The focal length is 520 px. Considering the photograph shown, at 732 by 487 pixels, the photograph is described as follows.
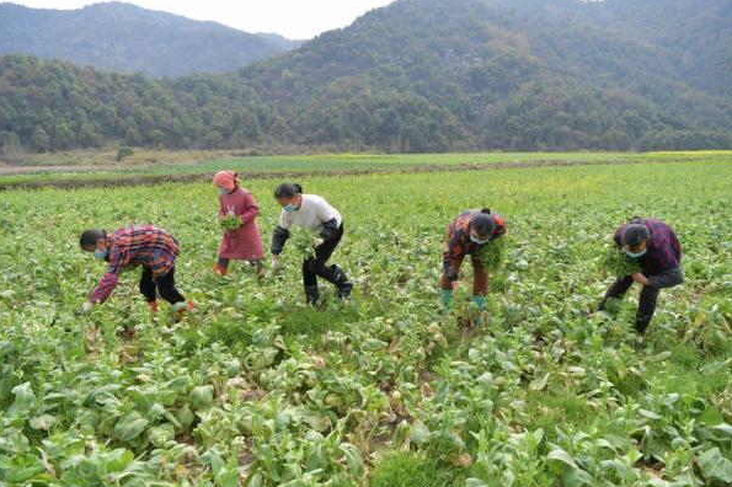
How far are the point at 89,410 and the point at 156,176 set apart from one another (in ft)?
91.5

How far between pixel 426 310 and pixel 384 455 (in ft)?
8.14

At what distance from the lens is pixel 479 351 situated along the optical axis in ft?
16.6

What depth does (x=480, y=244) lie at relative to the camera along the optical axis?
578cm

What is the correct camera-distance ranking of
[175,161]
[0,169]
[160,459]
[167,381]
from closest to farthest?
[160,459]
[167,381]
[0,169]
[175,161]

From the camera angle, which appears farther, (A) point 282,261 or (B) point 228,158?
(B) point 228,158

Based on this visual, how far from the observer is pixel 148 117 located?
3077 inches

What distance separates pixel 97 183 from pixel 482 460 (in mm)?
27949

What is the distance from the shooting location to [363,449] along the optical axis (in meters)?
3.93

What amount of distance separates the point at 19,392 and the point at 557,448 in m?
3.85

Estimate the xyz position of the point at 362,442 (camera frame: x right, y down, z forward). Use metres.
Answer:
(-0.03, 1.50, 3.96)

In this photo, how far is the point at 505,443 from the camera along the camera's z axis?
3.40 m

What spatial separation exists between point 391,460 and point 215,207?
46.0 ft

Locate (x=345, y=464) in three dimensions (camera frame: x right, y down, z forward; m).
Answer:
(-0.15, 1.60, 3.78)

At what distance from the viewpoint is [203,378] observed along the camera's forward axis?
4631 millimetres

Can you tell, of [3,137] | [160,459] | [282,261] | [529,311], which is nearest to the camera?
[160,459]

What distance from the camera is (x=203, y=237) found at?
430 inches

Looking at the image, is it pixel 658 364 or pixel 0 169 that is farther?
pixel 0 169

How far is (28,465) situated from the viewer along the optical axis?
314cm

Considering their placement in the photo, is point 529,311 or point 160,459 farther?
point 529,311

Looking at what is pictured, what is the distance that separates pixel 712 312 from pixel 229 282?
244 inches

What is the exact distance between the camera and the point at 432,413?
3.87 metres

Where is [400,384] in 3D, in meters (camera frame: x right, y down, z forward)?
(0.30, 1.22, 4.54)
